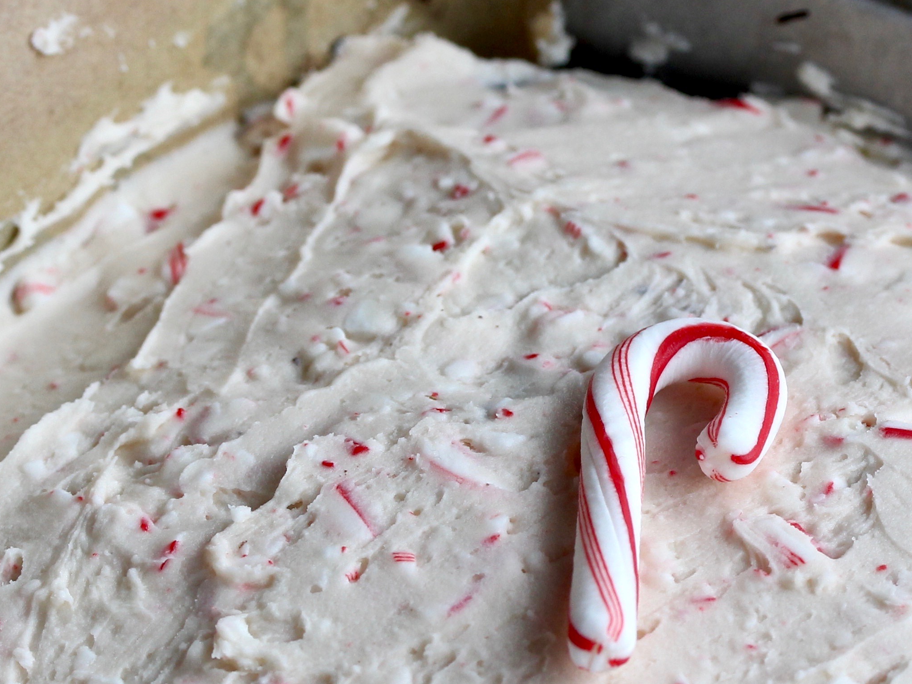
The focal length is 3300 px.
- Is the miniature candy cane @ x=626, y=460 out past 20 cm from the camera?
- Yes.
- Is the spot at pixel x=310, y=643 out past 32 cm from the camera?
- Yes.
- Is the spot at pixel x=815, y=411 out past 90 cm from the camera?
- No.
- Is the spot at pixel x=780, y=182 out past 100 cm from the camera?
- No.
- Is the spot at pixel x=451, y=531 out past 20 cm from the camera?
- Yes.
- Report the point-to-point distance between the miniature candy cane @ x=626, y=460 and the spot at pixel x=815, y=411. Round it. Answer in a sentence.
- Going straight from the miniature candy cane @ x=626, y=460 to the spot at pixel x=815, y=411 covers 3 cm.
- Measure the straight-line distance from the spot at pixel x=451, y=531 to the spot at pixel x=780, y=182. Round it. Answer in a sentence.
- The direct distance between the spot at pixel x=451, y=531 and the spot at pixel x=780, y=182 works out to 9 cm.
